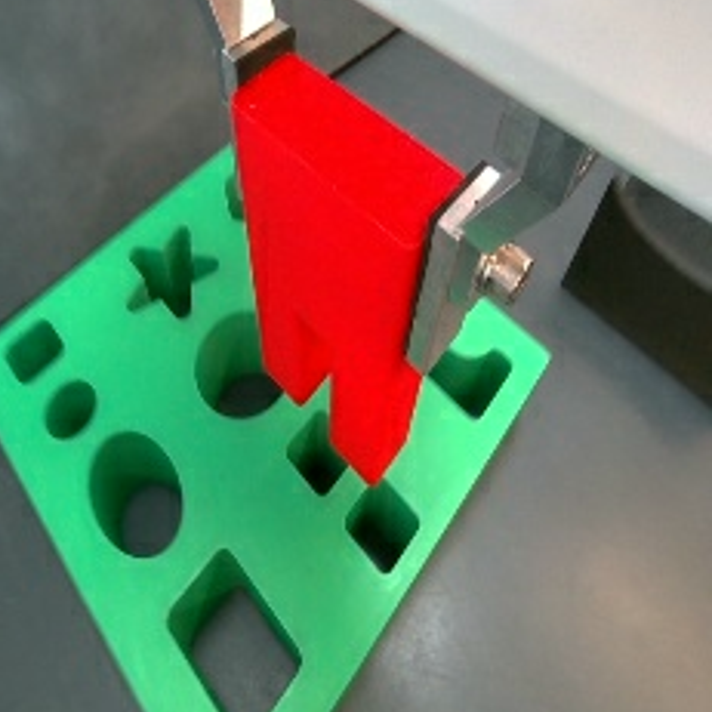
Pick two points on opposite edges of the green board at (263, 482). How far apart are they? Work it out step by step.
Physical span ~ 23.9 cm
Edges: (9, 324), (415, 576)
Span in the image = sqrt((415 - 9)**2 + (576 - 324)**2) = 478 px
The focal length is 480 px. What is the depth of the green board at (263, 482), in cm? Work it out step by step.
Distance from the camera = focal length * physical span / span in the image = 480 * 23.9 / 478 = 24.0 cm
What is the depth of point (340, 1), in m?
0.429
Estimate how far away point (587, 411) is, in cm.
30.0
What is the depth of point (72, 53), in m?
0.333
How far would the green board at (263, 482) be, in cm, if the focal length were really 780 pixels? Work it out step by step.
Distance from the camera = focal length * physical span / span in the image = 780 * 23.9 / 478 = 39.0 cm
